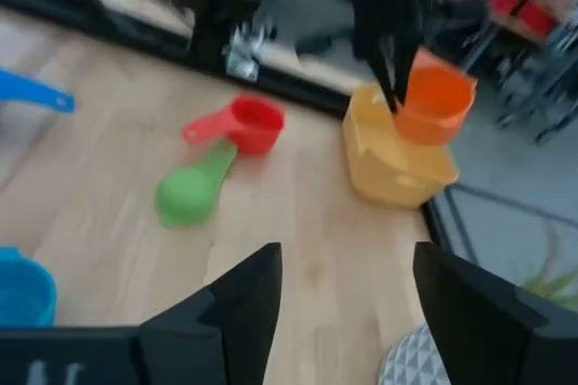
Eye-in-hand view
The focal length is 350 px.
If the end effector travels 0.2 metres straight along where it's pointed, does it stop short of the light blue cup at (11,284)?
No.
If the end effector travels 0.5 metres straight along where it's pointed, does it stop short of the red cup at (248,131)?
No.
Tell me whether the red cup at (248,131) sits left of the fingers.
Yes.
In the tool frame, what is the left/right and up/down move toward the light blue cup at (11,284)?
It's 9 inches to the left and 4 inches down in the gripper's frame.
